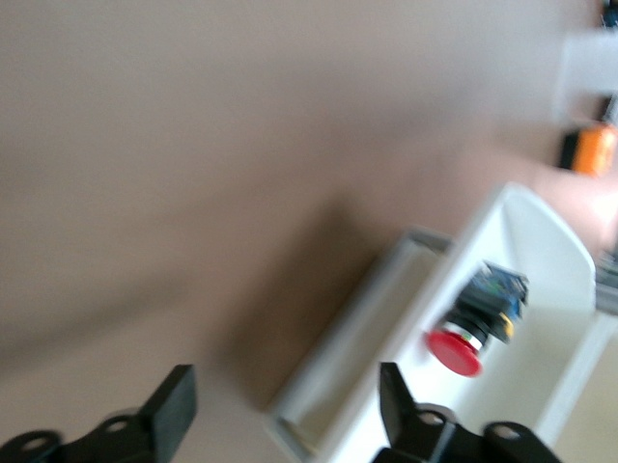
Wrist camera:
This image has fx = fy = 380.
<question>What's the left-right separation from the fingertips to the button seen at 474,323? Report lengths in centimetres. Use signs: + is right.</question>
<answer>+15.9</answer>
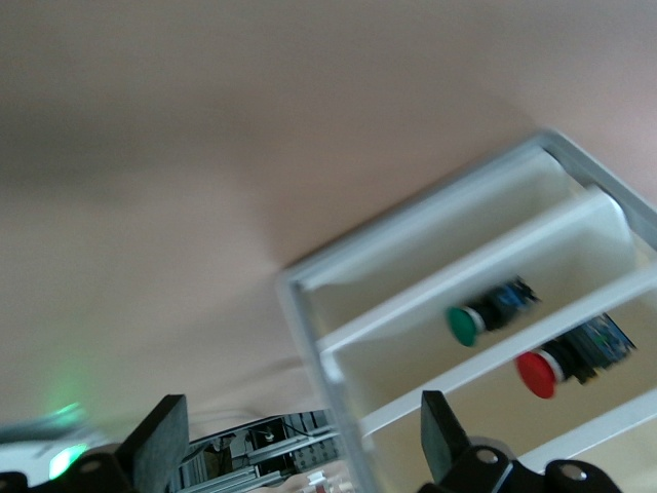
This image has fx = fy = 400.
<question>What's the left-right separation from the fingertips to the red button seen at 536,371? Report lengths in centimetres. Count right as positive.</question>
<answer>+16.2</answer>
